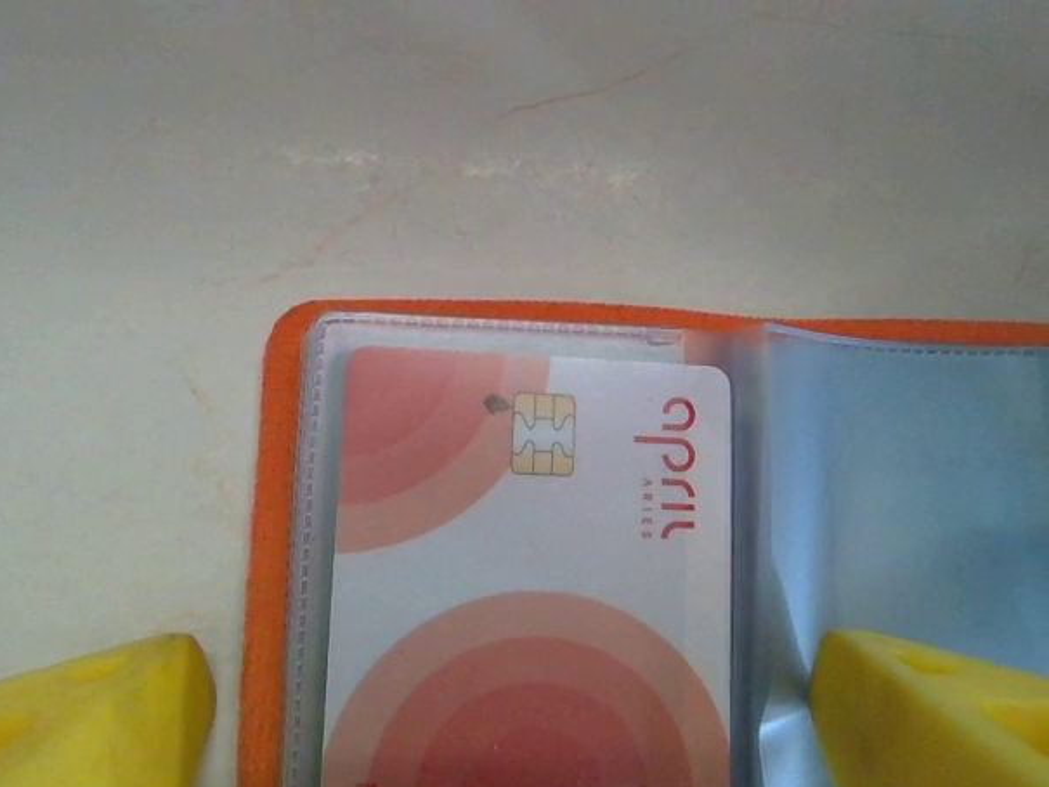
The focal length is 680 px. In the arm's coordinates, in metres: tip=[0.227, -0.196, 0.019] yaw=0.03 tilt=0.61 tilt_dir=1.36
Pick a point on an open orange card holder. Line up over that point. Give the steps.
Open orange card holder: pixel (267, 520)
Where the gripper would land: (503, 665)
Error right in the image ≈ -0.033 m
Error up in the image ≈ 0.020 m
Image right, in the arm's axes = (cos(yaw), sin(yaw)) = (cos(0.03), sin(0.03)) = (1.000, 0.030)
Image up, in the arm's axes = (-sin(yaw), cos(yaw)) = (-0.030, 1.000)
Move = error right · image right + error up · image up = -0.033 · (1.000, 0.030) + 0.020 · (-0.030, 1.000) = (-0.034, 0.019) m
Target = tip + move = (0.227, -0.196) + (-0.034, 0.019) = (0.193, -0.177) m
Distance to move = √((-0.034)² + 0.019²) = 0.039 m
Lined up to begin with (within 0.02 m)? 0.039 ≥ 0.02, so no
